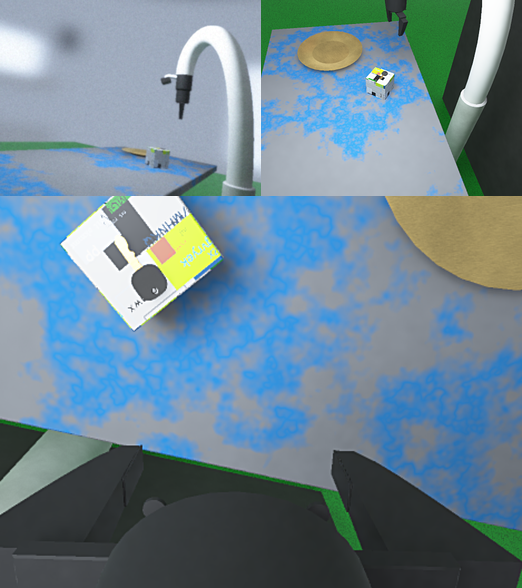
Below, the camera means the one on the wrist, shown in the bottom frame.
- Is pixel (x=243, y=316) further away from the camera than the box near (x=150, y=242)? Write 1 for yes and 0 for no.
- 1
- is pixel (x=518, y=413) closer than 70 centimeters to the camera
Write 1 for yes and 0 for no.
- 1
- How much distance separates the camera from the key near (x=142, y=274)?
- Depth: 26.2 centimeters.
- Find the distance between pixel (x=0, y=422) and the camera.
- The depth is 101.2 centimeters.
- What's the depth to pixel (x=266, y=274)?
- Roughly 34.1 centimeters from the viewpoint.
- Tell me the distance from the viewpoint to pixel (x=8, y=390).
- Approximately 35.0 centimeters.
